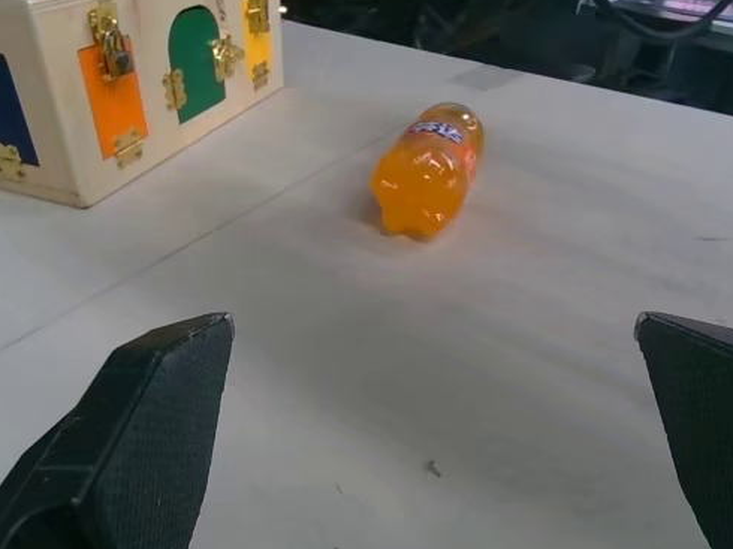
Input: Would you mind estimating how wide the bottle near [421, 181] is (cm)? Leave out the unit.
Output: 5.0
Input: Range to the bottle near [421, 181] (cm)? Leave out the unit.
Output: 32.3
